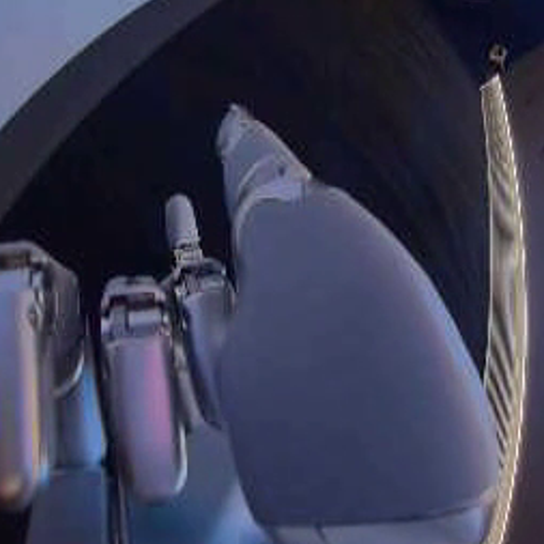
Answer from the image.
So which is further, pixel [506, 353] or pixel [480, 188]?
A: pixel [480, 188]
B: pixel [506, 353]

A

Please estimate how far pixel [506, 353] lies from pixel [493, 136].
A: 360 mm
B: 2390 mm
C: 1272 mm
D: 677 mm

C

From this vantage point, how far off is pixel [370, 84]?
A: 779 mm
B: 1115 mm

B

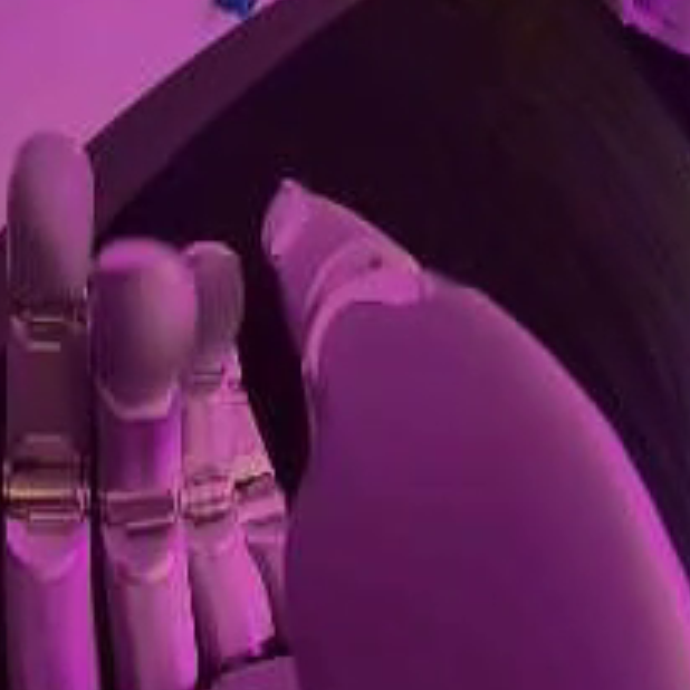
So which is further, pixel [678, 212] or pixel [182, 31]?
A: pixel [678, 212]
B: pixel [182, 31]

A

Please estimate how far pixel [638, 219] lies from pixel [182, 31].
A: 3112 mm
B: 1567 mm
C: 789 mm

B

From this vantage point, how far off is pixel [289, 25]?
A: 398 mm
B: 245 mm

A

